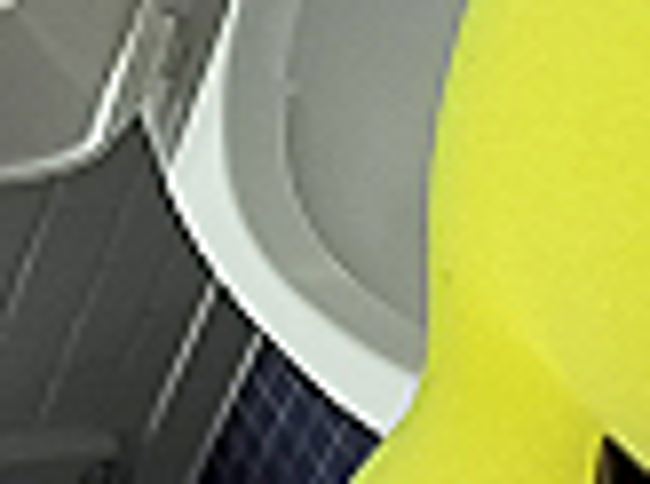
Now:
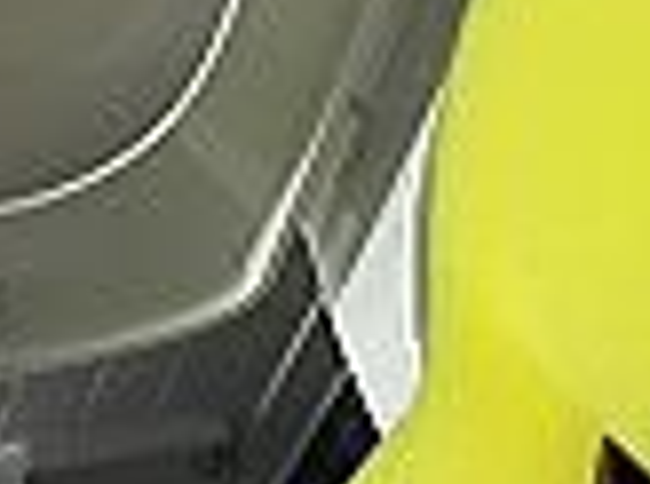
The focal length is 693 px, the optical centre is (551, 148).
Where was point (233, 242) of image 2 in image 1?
[76, 108]
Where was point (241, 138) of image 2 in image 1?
[77, 21]
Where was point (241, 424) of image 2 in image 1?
[133, 440]
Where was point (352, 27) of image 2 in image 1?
out of view
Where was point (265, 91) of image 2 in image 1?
out of view
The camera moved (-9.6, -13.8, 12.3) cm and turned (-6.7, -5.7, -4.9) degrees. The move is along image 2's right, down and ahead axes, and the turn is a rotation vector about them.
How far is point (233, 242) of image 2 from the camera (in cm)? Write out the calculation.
In image 1: (76, 108)
Lens distortion: small
Corrected for the turn = (76, 108) rotated by (6.7, 5.7, 4.9) degrees = (173, -5)
Parallax in y = -5 - 242 = -247 px
Pixels from centre = -5 - 148 = -153 px
Depth = (focal length * move down - pixels from centre * move ahead) / parallax = (693 * (-13.8) - (-153) * 12.3) / (-247) = (-9563.4 - (-1881.9)) / (-247) = -7681.5 / (-247) = 31.1 cm
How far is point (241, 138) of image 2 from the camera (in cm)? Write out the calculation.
In image 1: (77, 21)
Lens distortion: small
Corrected for the turn = (77, 21) rotated by (6.7, 5.7, 4.9) degrees = (175, -91)
Parallax in y = -91 - 138 = -229 px
Pixels from centre = -91 - 148 = -239 px
Depth = (focal length * move down - pixels from centre * move ahead) / parallax = (693 * (-13.8) - (-239) * 12.3) / (-229) = (-9563.4 - (-2939.7)) / (-229) = -6623.7 / (-229) = 28.9 cm
